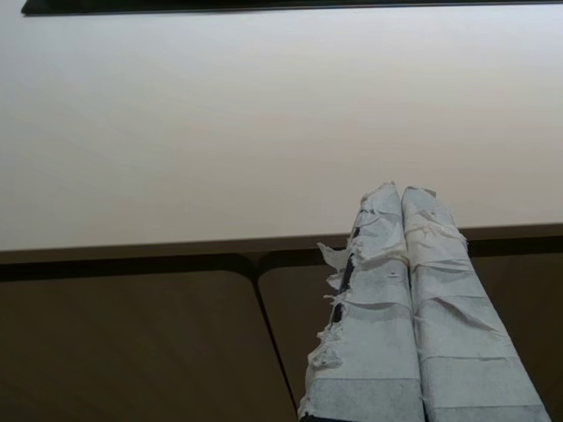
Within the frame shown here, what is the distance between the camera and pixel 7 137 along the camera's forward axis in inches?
16.28

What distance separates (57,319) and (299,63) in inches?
11.33

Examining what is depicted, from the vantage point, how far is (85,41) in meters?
0.479

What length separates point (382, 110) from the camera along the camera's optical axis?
1.276ft

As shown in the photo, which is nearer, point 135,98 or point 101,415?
point 135,98

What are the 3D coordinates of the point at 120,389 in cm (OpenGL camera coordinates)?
(-17.3, -19.5, -56.4)

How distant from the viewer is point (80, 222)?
0.354 metres

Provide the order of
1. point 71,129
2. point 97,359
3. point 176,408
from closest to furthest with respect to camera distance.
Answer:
point 71,129 → point 97,359 → point 176,408

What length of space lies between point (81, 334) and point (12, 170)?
146 mm

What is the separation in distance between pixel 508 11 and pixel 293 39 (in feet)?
0.681

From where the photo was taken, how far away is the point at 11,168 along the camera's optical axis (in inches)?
15.47

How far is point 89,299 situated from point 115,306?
0.062 feet

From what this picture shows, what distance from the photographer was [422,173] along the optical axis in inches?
13.58

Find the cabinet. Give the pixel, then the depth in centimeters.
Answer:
(99,351), 47.7 centimeters

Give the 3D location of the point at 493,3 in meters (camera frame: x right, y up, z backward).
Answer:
(0.206, 0.203, -0.468)

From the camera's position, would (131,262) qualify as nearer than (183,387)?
Yes

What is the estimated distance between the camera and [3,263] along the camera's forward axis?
1.197ft

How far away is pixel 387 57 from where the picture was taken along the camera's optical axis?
1.404ft
